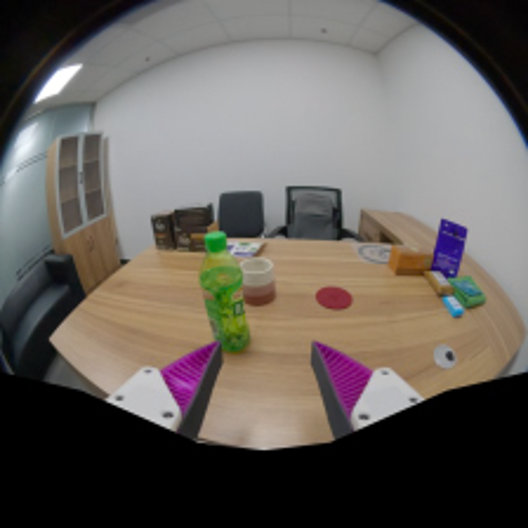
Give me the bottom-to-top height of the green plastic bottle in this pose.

It stands 0.192 m high.

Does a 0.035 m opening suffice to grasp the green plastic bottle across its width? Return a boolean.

false

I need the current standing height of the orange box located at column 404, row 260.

I'd say 0.076 m.

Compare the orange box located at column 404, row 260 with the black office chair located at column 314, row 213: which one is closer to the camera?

the orange box

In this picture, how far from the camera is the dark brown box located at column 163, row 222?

I'd estimate 0.699 m.

